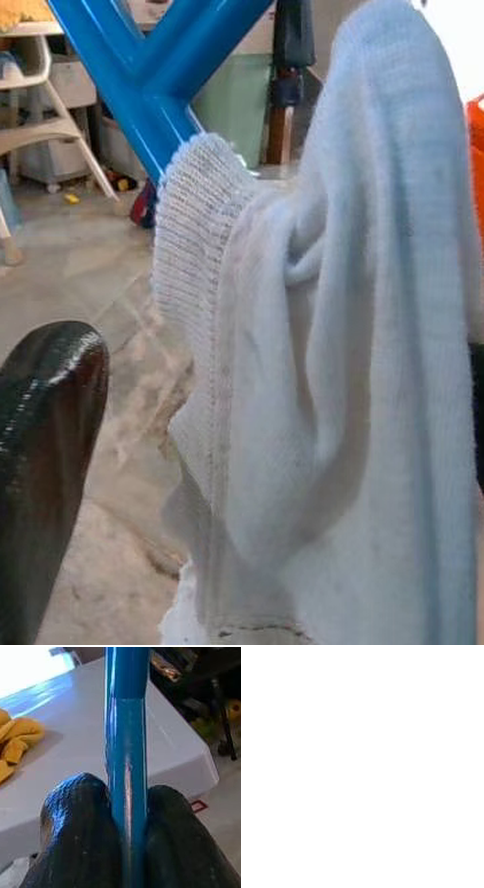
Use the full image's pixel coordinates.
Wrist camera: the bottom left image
Of the surface at x=121, y=750 and the surface at x=44, y=762, which lies nearer to the camera?
surface at x=121, y=750

Looking at this photo, is the surface at x=115, y=829 farther from the camera than the surface at x=179, y=717? Yes or no?
no

Camera distance of the surface at x=51, y=754? Answer in cm.
62.9

How far is the surface at x=144, y=856 from me, looking through this camera? Answer in cm.
7.7

Give me the range from the camera to the surface at x=21, y=854. Answer in cm.
50.6

need distance the surface at x=51, y=754 to the surface at x=21, y=854
Answer in cm.
16.9

Distance of the surface at x=144, y=856 relative to the surface at x=179, y=717? Answer in cm.
53.5

